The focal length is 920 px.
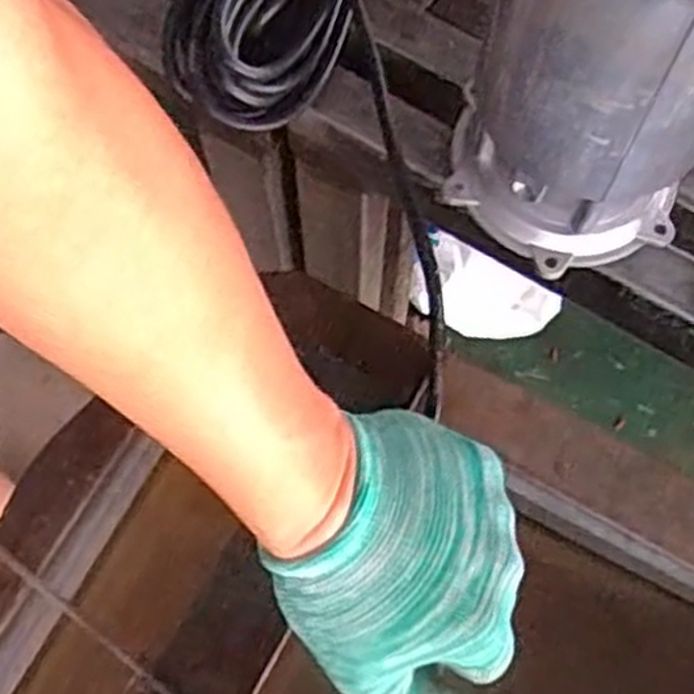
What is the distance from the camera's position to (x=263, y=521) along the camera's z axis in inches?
13.97

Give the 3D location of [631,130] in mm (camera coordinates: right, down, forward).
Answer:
(117, -90, 366)

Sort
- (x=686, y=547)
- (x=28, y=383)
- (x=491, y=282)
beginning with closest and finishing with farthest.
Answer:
(x=686, y=547) → (x=491, y=282) → (x=28, y=383)

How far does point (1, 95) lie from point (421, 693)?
11.39 inches

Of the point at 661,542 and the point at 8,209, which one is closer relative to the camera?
the point at 8,209

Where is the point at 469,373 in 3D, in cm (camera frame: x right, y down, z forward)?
(6.7, 1.3, 49.6)

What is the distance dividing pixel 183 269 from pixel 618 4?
17.6cm

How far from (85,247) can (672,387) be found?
1026mm

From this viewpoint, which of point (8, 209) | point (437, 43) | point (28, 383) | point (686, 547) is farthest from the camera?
point (28, 383)

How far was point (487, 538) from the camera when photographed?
378 mm

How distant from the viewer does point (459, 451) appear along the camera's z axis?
1.311 feet

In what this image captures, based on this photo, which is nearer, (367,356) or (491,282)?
(367,356)

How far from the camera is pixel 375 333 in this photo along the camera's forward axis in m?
0.48

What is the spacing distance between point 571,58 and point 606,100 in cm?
2.4

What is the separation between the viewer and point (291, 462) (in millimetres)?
333

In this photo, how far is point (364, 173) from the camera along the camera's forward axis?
0.55 m

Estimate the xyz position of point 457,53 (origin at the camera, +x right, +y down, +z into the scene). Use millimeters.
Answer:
(66, -176, 533)

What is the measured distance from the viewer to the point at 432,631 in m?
0.36

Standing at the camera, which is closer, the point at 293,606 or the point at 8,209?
the point at 8,209

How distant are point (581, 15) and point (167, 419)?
205 millimetres

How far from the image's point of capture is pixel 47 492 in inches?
18.04

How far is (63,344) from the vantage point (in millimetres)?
269

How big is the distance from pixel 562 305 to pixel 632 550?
0.64 m
